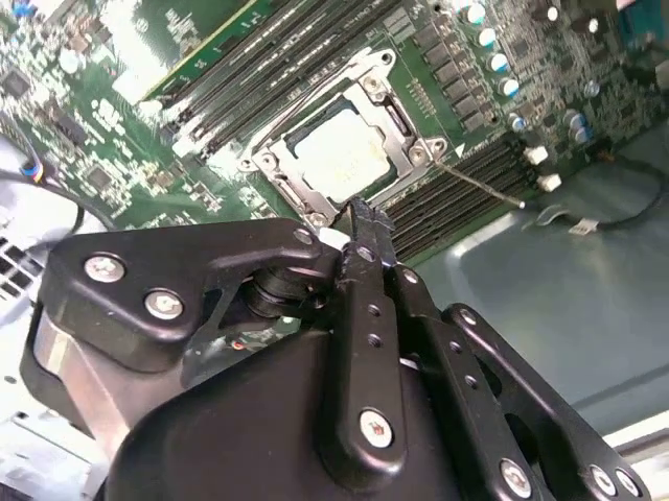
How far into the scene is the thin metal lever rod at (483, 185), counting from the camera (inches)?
approx. 9.6in

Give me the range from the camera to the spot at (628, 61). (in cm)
approx. 21.0cm

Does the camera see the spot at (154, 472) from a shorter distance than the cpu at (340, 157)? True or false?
true

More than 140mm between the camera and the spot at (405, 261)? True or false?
true

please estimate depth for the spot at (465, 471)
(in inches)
approx. 2.6in

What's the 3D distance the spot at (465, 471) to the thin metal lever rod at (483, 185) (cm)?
approx. 20.4cm

